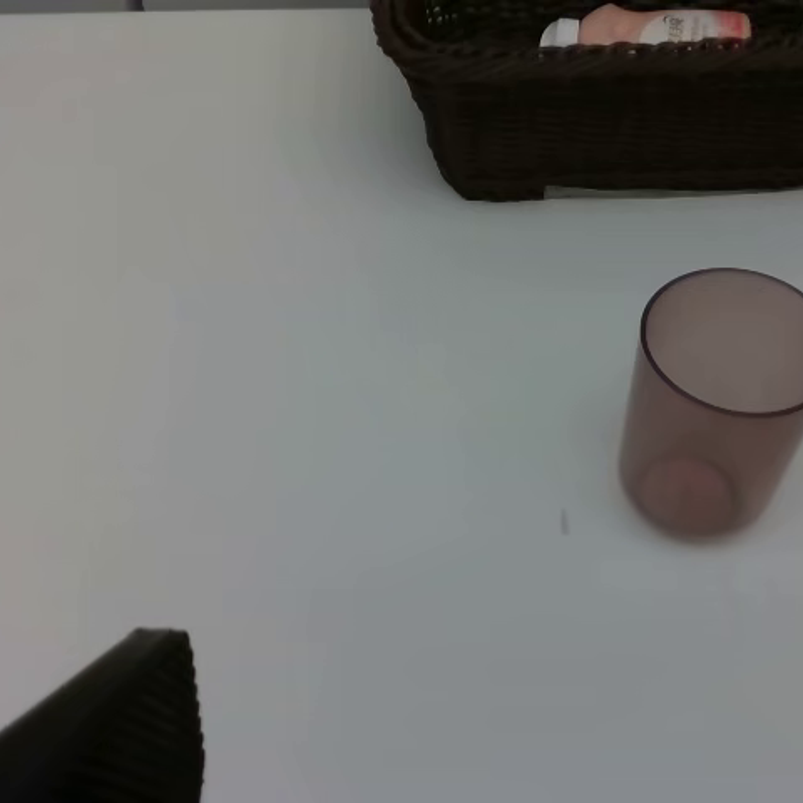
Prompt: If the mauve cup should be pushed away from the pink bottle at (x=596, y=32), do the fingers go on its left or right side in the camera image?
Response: left

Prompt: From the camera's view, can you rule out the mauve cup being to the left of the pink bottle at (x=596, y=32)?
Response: yes

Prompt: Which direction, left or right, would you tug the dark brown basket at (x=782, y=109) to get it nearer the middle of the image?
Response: left

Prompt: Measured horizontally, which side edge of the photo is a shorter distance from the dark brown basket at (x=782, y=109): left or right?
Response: right

